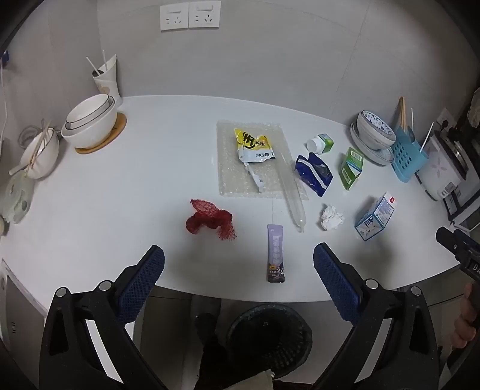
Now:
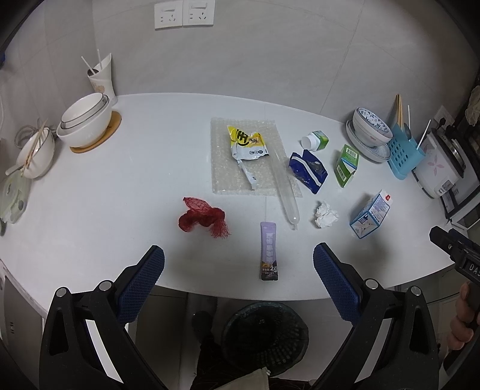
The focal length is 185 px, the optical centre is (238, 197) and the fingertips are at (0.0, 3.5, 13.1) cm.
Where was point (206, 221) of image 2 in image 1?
[214, 223]
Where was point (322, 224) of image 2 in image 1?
[327, 227]
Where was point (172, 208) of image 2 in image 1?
[178, 210]
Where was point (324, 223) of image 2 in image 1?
[330, 226]
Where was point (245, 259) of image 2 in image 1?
[252, 261]
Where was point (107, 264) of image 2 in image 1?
[111, 265]
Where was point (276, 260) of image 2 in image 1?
[283, 262]
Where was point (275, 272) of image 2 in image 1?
[282, 274]
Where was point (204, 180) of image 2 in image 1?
[211, 183]
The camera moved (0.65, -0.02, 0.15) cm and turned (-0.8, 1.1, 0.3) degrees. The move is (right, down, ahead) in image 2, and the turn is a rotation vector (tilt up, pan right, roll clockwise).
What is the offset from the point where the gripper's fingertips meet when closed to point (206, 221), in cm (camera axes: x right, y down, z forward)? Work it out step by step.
Match in image 1: (214, 223)
Lens distortion: small
Corrected for the turn = (214, 223) rotated by (0.8, -1.1, -0.3) degrees = (211, 221)
Shift in x = 211 - 206 = 5 px, too small to triangulate
Depth by eye ≈ 29.8 cm
Right of the camera = (x - centre x) × depth / focal length = (206 - 238) × 29.8 / 185 = -5.2 cm
Down from the camera = (y - centre y) × depth / focal length = (221 - 197) × 29.8 / 185 = 3.9 cm
Offset = (right, down, depth) - fingertips = (-5.2, 3.9, 29.8) - (0.0, 3.5, 13.1) = (-5.2, 0.4, 16.7) cm
Is that point where the fingertips would close? no
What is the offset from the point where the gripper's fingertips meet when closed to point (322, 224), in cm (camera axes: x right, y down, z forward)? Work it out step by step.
Match in image 1: (327, 227)
Lens distortion: small
Corrected for the turn = (327, 227) rotated by (0.8, -1.1, -0.3) degrees = (323, 224)
Shift in x = 323 - 322 = 1 px, too small to triangulate
Depth by eye ≈ 30.8 cm
Right of the camera ≈ 15.1 cm
Down from the camera ≈ 5.0 cm
Offset = (right, down, depth) - fingertips = (15.1, 5.0, 30.8) - (0.0, 3.5, 13.1) = (15.1, 1.5, 17.7) cm
Is that point where the fingertips would close? no
